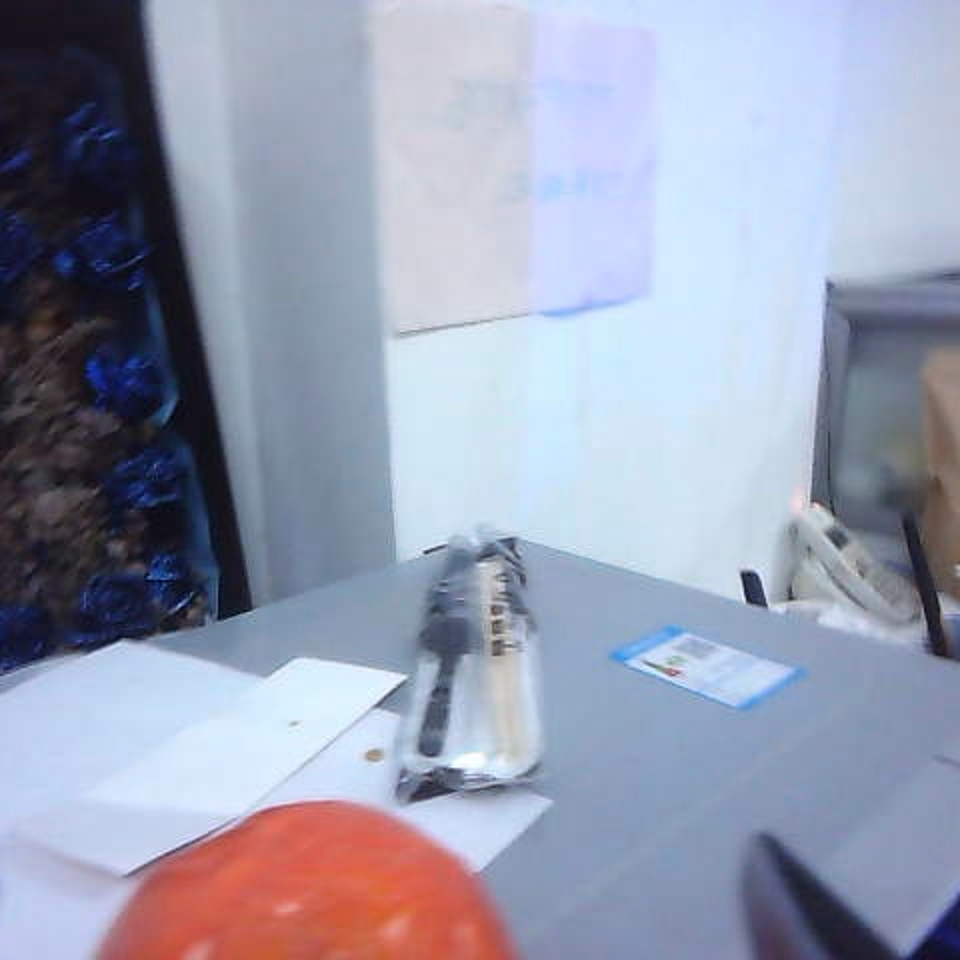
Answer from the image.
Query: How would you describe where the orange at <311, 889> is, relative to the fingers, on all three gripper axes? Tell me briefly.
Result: You'd move 13 millimetres to the left, 46 millimetres down and 29 millimetres forward.
